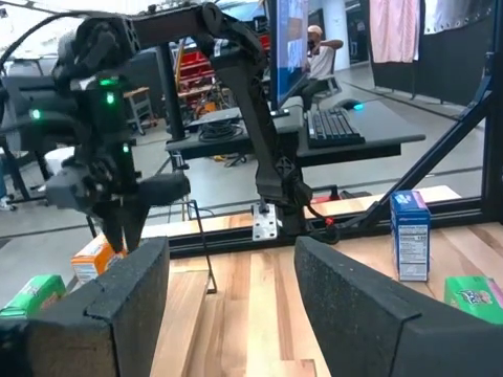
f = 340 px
- Pushing it toward the image centre, which direction does the green box at [44, 289] go: left or right?
- Right
- Would the NumPy slice img[:, :img.shape[1] // 2] include the blue box at [410, 213]?
- No
- If air were blown at the green box at [44, 289] from the outside inward toward the photo's middle, which way would the green box at [44, 289] be pushed, right or left?
- Right
